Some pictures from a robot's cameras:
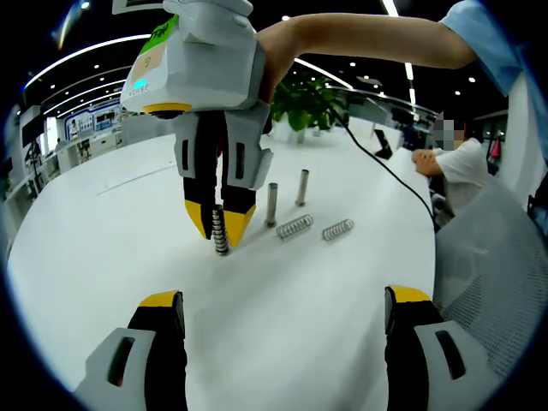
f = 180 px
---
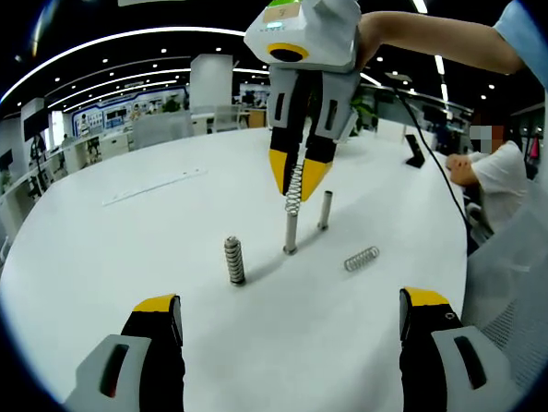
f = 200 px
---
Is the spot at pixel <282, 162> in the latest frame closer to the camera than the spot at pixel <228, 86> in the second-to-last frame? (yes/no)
No.
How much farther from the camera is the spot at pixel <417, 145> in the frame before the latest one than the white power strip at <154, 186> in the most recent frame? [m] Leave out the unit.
3.256
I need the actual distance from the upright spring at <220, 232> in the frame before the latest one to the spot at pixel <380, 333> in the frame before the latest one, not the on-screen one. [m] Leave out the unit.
0.185
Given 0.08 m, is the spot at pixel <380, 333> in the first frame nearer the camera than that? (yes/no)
No.
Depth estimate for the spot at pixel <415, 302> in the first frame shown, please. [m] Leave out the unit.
0.070
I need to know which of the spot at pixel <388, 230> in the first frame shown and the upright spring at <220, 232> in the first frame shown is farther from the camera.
spot at pixel <388, 230> in the first frame shown
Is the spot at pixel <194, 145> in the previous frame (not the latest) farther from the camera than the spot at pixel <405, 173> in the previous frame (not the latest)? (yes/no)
No.
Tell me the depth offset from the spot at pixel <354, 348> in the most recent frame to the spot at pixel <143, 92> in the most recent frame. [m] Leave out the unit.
4.225
